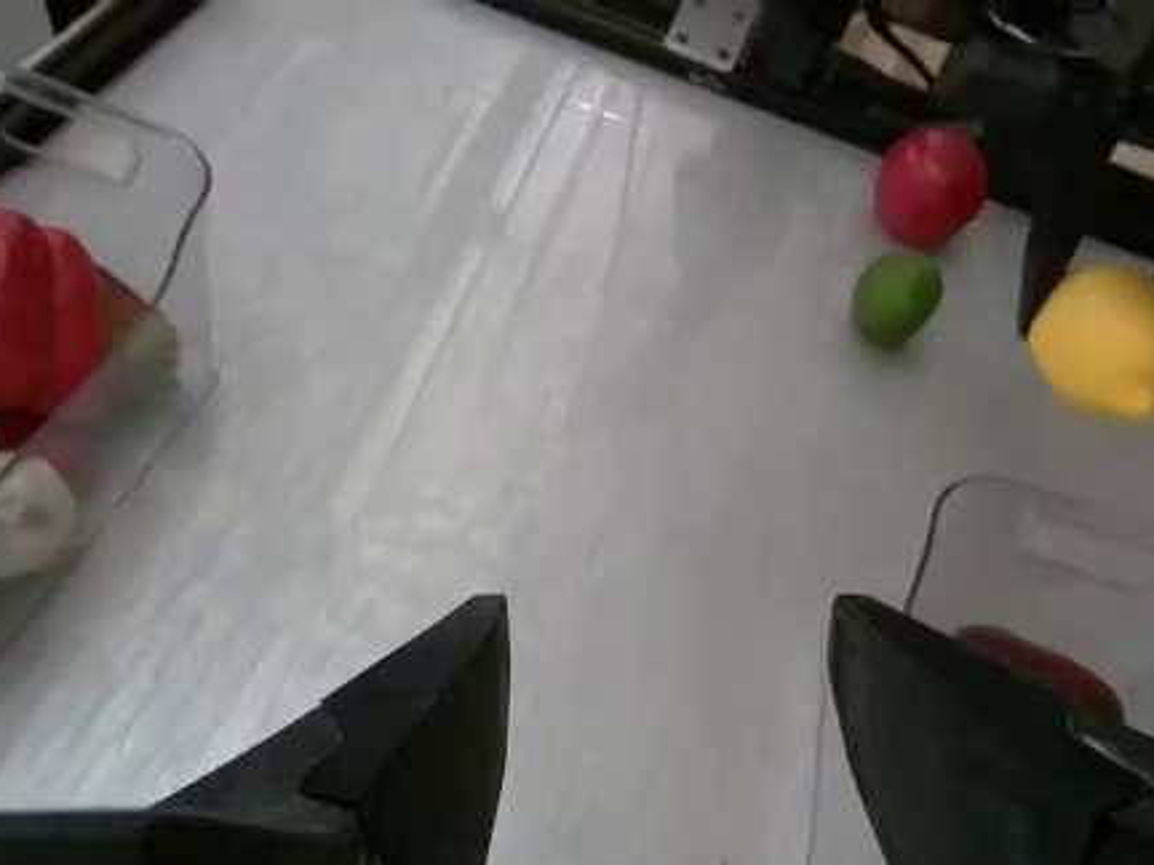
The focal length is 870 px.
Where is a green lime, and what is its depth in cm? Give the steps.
Position in the image: (896, 297)
Opposite edges: (863, 334), (929, 257)
Apparent size = √((929 − 863)² + (334 − 257)²) = 101 px
True size ≈ 5.4 cm
Depth = focal length × true size / apparent size = 870 × 5.4 / 101 = 46.5 cm
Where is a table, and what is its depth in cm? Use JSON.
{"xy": [637, 401], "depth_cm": 44.5}
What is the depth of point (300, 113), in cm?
50.1
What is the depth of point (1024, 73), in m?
0.30
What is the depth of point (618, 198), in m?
0.52
